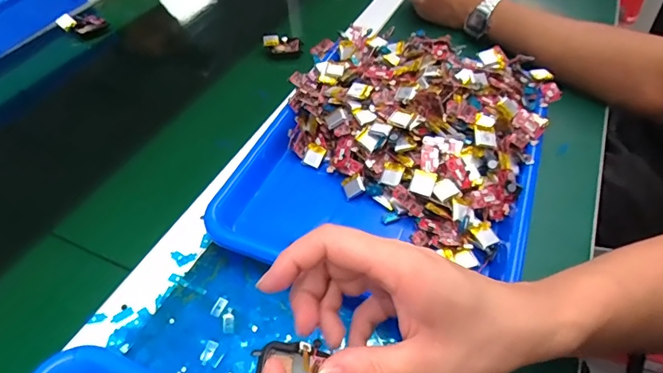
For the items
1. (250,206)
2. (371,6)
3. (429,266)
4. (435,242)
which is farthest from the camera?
(371,6)

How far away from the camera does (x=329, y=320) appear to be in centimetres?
26.3

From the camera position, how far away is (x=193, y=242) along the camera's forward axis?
0.390 m

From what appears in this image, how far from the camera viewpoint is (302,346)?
0.228 metres

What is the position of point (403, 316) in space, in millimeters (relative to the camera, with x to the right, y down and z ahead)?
(36, 66, 231)

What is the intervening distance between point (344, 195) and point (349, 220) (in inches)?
1.01

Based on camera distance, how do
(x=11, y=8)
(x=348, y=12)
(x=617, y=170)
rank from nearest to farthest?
(x=11, y=8)
(x=617, y=170)
(x=348, y=12)

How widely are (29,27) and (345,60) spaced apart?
16.93 inches

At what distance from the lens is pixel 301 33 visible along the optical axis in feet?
4.270

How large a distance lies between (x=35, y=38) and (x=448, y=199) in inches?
23.35

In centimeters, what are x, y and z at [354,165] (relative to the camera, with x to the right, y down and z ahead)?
(2.1, -1.9, 42.0)

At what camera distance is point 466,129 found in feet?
1.388

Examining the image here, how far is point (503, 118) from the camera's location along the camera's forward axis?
16.85 inches

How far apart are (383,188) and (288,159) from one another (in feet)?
0.332

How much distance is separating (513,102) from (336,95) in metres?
0.175

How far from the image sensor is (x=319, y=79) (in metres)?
0.484

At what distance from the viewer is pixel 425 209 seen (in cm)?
38.6

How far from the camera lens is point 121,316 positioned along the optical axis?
1.132 ft

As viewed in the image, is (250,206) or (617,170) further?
(617,170)

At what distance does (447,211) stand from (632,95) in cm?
28.5

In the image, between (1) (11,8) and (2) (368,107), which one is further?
(1) (11,8)

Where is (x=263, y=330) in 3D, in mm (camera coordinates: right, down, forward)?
(-51, 108, 340)

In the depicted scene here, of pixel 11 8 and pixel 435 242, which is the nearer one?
pixel 435 242
